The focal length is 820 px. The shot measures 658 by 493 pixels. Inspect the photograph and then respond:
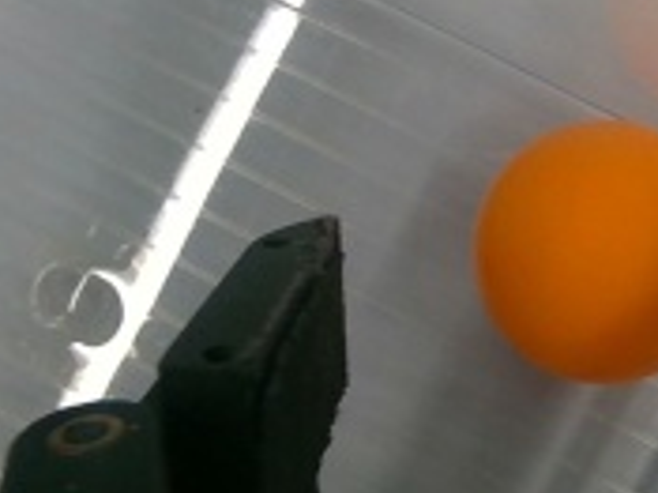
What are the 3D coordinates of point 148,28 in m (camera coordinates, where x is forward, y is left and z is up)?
(0.167, 0.034, 0.042)

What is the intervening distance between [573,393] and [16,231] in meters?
0.11

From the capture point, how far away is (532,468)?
15.4 centimetres

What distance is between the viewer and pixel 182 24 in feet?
0.54

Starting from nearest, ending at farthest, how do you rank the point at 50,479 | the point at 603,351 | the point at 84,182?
the point at 50,479
the point at 603,351
the point at 84,182

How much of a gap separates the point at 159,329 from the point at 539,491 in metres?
0.08

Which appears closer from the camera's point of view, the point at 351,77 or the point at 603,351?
the point at 603,351

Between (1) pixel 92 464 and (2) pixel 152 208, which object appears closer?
(1) pixel 92 464

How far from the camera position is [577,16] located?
0.487 feet

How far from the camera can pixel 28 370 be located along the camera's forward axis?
0.18 meters

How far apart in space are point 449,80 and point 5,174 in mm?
90

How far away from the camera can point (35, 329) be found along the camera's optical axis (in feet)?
0.58

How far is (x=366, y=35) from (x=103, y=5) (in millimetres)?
52

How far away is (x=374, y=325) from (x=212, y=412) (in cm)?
8.9

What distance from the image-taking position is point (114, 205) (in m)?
0.17

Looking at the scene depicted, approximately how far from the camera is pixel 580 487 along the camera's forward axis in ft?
0.50

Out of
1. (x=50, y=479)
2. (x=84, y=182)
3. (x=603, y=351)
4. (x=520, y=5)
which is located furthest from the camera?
(x=84, y=182)

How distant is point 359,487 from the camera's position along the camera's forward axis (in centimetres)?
16.2

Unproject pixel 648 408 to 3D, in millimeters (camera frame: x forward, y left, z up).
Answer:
(148, -61, -31)

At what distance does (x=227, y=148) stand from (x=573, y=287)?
7.9 cm

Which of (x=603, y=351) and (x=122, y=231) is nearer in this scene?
(x=603, y=351)

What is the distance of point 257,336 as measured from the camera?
0.08m

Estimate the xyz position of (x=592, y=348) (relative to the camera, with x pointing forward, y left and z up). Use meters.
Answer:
(0.114, -0.038, -0.015)
